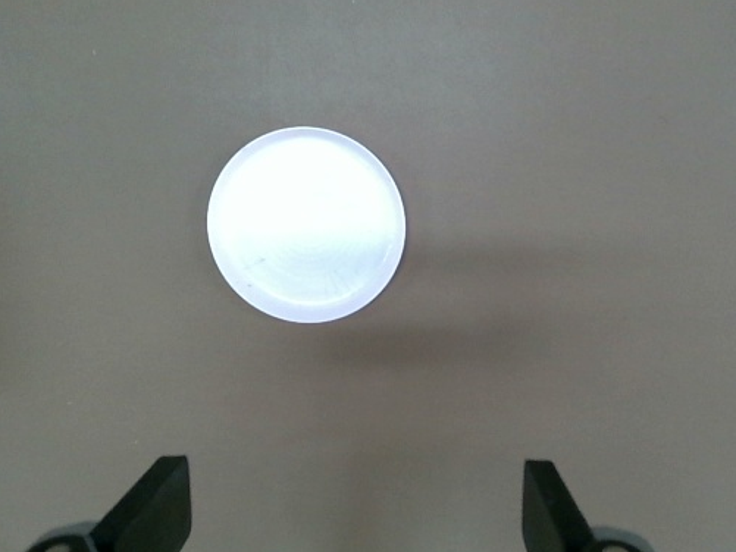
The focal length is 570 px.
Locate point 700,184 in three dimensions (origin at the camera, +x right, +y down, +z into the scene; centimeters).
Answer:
(31.9, -8.8, 52.5)

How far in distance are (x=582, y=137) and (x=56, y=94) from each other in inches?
19.35

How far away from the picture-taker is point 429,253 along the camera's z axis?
21.71 inches

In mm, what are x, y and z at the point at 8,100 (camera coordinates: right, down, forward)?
(-333, -163, 539)

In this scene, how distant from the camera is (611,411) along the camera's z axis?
575mm

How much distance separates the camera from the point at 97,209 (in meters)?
0.56

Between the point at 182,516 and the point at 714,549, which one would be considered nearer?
the point at 182,516

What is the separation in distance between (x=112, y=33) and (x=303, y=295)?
0.30 meters

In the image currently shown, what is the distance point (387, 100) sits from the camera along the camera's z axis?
1.716 ft

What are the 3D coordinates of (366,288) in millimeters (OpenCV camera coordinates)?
(-1, 12, 549)

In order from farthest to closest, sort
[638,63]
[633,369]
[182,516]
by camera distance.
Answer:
[633,369] > [638,63] > [182,516]

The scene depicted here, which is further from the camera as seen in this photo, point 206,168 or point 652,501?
point 652,501

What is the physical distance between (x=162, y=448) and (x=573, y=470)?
43.3 cm

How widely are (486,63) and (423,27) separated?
6.6 cm

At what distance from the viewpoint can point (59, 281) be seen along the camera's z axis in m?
0.57

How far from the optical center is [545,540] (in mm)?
125

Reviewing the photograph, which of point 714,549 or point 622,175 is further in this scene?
point 714,549

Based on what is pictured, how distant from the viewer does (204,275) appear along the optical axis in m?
0.57

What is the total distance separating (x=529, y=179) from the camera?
53.2cm

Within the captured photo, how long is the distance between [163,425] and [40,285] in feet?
0.61

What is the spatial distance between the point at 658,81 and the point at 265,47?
1.195 ft

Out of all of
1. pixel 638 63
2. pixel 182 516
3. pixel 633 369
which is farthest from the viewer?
pixel 633 369

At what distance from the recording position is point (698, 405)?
1.870 ft
